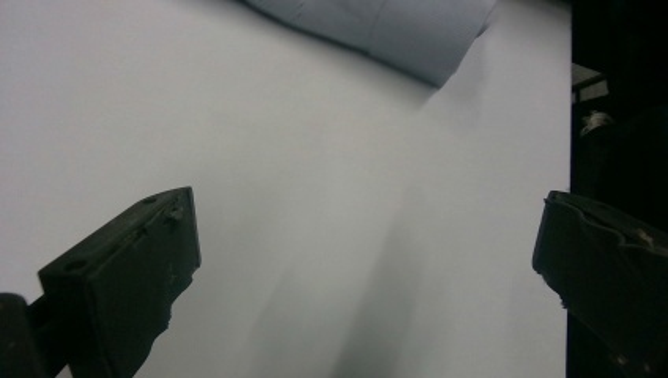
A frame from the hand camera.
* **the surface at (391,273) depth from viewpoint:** 15.2 cm
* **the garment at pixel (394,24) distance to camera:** 21.0 cm
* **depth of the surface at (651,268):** 6.1 cm
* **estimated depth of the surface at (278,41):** 22.4 cm
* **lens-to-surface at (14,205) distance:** 13.9 cm
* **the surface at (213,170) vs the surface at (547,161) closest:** the surface at (213,170)
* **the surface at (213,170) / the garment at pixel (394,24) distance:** 14.0 cm
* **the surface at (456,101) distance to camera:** 22.3 cm
